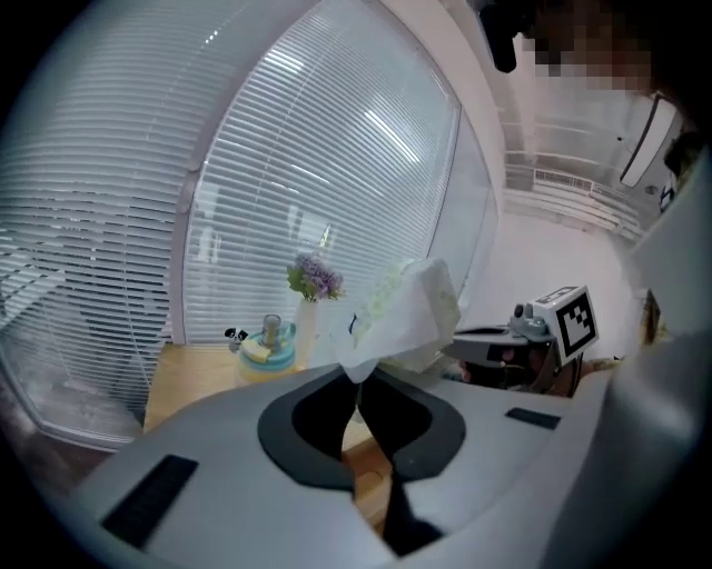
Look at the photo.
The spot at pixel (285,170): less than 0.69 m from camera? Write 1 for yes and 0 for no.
1
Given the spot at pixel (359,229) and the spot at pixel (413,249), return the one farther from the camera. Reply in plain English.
The spot at pixel (413,249), by depth.
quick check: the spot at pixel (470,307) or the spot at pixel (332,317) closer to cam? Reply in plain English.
It looks like the spot at pixel (332,317) is nearer.
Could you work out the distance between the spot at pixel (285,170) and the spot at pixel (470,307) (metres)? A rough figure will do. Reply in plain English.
Roughly 2.80 m in a straight line.
